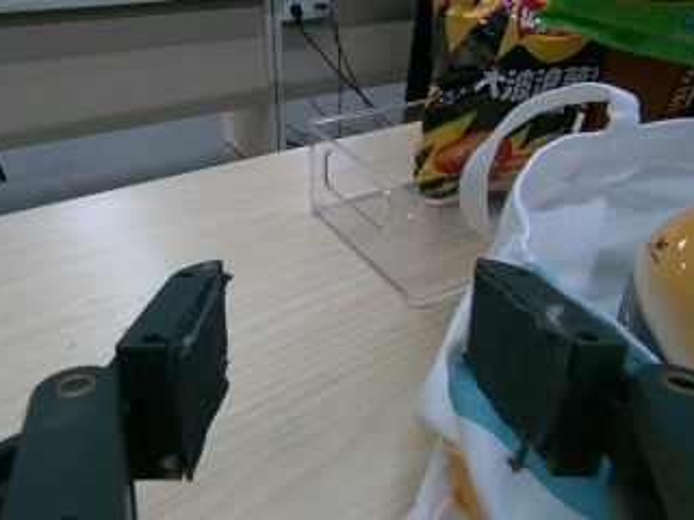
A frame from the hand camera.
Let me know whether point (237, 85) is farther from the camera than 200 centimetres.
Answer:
No
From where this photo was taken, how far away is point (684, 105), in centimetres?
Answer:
34.7 centimetres
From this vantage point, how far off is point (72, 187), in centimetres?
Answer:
172.8 centimetres
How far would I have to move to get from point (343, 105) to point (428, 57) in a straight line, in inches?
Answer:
20.0 inches
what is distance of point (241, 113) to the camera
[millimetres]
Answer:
1873 millimetres
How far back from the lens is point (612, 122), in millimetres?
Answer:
194 millimetres
